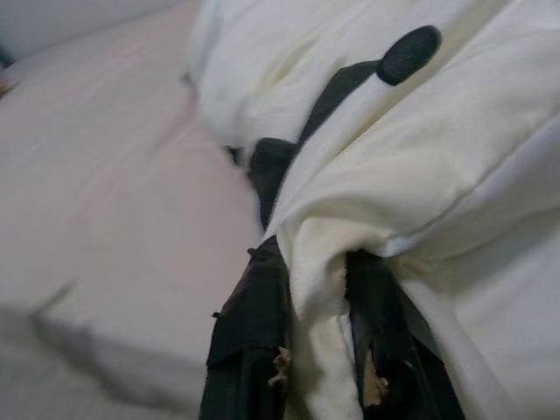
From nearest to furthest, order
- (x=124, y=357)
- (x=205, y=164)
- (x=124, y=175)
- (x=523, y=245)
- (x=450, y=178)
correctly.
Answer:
(x=450, y=178) < (x=523, y=245) < (x=124, y=357) < (x=205, y=164) < (x=124, y=175)

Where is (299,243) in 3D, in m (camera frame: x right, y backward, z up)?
(0.004, -0.081, -0.009)

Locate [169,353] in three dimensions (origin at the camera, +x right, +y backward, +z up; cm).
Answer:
(-7.9, -25.4, -10.7)

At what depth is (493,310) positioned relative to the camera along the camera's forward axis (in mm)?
101

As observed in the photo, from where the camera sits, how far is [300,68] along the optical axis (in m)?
0.164

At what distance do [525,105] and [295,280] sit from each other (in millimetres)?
61

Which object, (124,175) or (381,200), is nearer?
(381,200)

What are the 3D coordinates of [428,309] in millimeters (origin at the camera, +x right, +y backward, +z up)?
(37, -88, -26)

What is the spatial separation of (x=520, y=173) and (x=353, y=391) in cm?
5.7

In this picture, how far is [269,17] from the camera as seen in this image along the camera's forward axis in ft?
0.674

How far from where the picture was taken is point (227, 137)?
0.237 metres

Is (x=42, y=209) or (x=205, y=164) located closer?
(x=205, y=164)

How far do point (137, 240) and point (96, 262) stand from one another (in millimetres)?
48

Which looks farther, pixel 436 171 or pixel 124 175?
pixel 124 175

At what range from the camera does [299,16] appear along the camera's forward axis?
0.185 metres

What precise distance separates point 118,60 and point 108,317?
76.4 centimetres

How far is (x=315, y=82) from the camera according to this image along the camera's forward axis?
0.490 ft

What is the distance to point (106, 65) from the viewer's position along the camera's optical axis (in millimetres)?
874

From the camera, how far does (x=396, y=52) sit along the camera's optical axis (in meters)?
0.099

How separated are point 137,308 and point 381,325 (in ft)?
0.859

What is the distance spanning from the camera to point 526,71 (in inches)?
3.08

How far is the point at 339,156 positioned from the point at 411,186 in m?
0.024

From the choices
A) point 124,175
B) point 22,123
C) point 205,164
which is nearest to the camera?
point 205,164
